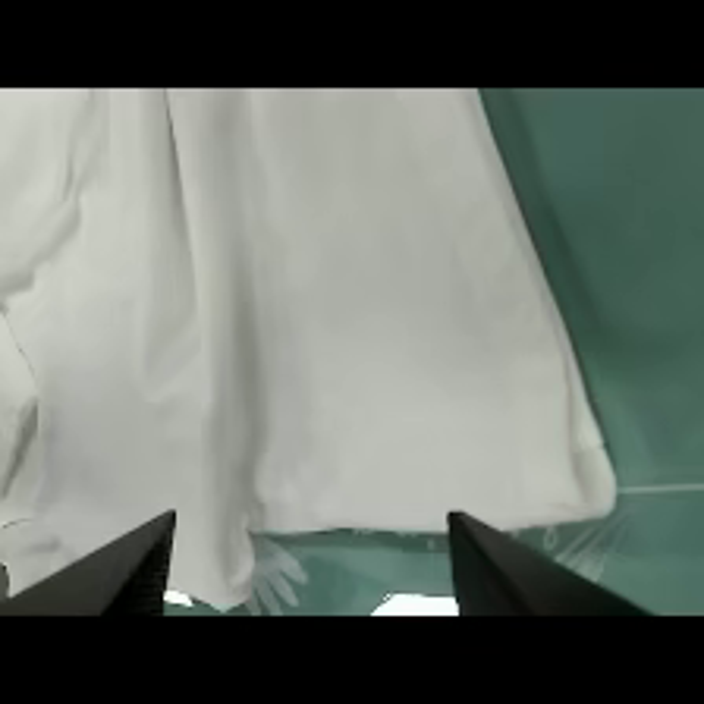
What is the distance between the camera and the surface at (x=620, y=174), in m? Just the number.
0.182
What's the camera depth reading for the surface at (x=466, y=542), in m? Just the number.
0.178
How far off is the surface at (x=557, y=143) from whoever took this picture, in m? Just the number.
0.191
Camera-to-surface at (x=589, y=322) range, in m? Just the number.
0.200
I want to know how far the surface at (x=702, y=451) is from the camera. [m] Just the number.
0.188
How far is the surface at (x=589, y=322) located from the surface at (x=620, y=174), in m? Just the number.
0.040
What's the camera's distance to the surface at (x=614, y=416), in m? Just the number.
0.203
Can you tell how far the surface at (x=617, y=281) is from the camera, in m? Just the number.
0.191
